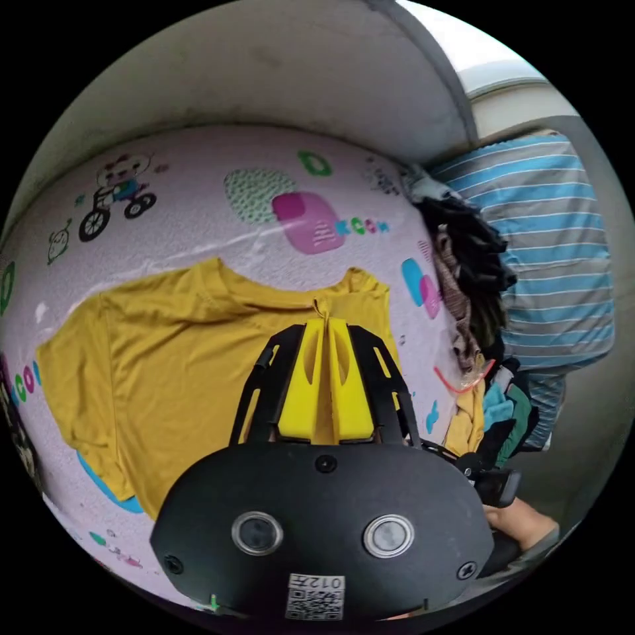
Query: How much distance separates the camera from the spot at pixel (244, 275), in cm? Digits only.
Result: 26.7
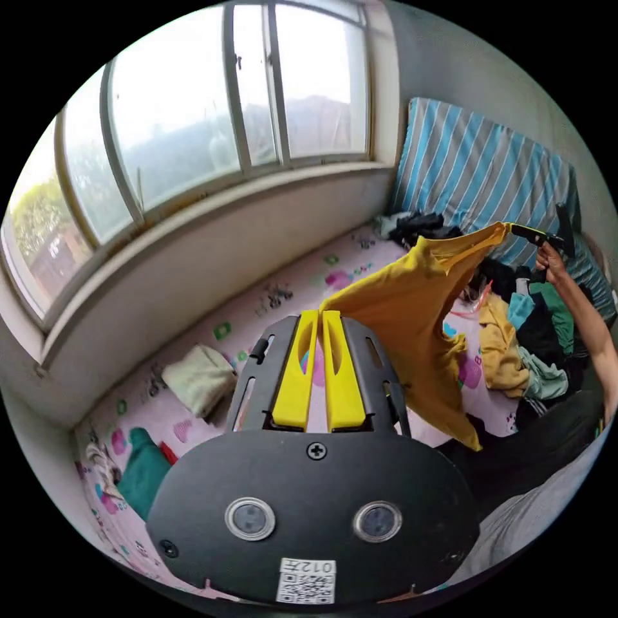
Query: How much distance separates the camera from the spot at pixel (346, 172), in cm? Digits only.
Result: 96.7
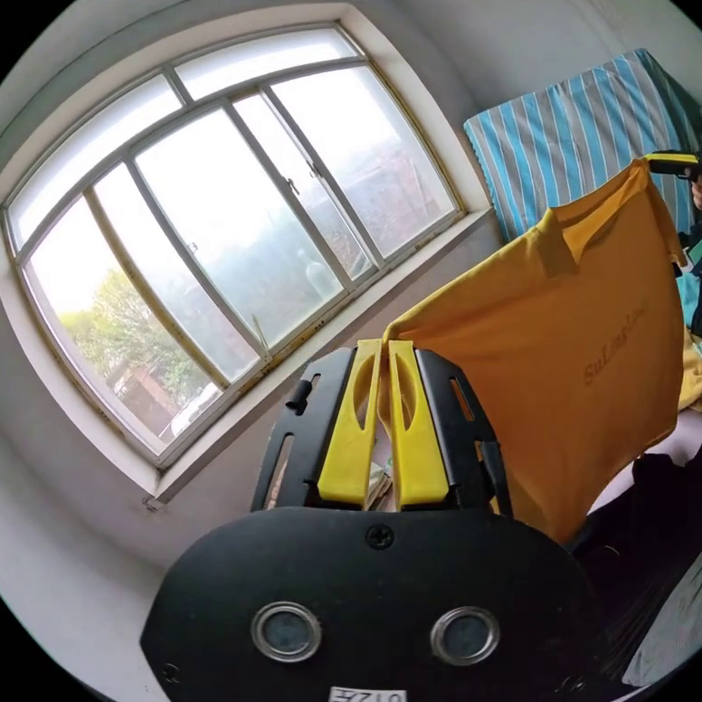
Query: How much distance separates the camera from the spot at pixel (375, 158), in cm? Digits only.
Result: 144.1
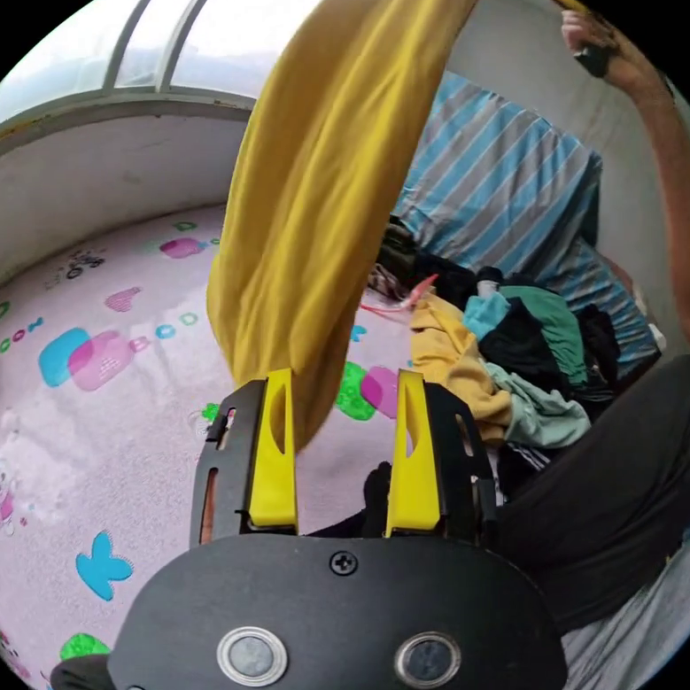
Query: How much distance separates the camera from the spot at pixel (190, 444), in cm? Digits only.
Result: 37.5
